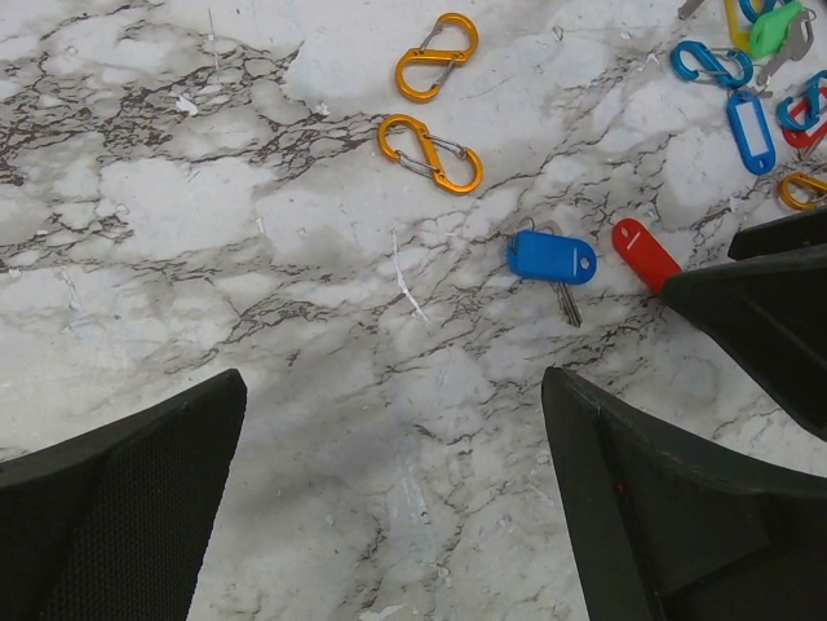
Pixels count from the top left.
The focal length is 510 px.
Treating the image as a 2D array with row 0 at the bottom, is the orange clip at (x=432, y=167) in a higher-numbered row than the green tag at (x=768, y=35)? no
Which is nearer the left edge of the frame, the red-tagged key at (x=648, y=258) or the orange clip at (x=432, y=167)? the orange clip
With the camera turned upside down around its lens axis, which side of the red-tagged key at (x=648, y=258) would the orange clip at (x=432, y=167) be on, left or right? right
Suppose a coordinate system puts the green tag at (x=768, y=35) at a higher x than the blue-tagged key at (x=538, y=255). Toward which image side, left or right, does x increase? right
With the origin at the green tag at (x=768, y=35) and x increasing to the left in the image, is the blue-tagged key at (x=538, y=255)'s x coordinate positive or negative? positive
